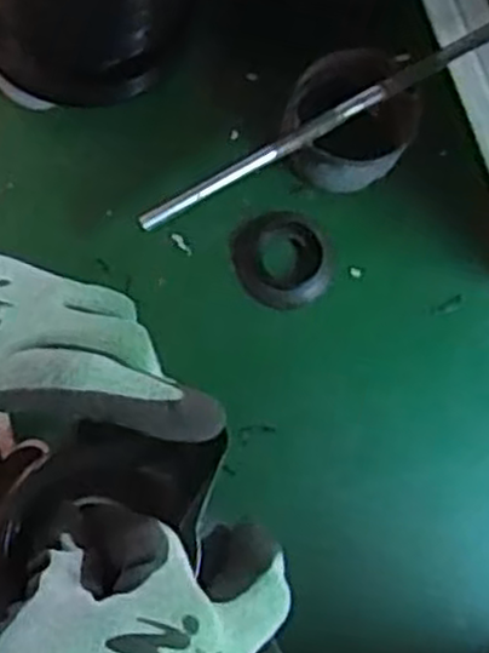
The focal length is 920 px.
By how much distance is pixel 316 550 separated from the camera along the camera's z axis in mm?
530

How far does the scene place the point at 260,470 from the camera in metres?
0.535

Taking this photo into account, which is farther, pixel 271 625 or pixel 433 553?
pixel 433 553

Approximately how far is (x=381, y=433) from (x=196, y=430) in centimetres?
22.7

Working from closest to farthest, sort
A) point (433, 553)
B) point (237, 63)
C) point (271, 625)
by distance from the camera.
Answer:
1. point (271, 625)
2. point (433, 553)
3. point (237, 63)

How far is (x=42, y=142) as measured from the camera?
1.899ft

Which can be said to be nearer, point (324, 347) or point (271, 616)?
point (271, 616)

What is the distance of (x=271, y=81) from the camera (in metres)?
0.588

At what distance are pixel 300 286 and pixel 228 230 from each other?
2.19 inches

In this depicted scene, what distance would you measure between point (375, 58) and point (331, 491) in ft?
0.830

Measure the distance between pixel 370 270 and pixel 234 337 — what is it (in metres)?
0.090

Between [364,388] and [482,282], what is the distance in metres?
0.093

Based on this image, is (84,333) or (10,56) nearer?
(84,333)

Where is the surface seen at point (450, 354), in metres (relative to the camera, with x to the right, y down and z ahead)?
(0.118, 0.016, 0.553)

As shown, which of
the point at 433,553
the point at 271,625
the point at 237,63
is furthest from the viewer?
the point at 237,63

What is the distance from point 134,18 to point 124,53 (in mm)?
26

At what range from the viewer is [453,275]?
562mm

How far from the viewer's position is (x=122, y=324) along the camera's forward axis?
0.362m

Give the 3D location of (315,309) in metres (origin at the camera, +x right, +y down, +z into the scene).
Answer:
(0.041, -0.010, 0.557)

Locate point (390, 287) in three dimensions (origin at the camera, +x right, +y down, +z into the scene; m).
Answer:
(0.085, -0.023, 0.559)

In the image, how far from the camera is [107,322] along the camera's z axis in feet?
1.188

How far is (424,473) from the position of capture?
0.536 meters

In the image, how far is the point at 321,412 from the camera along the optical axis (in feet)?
1.783
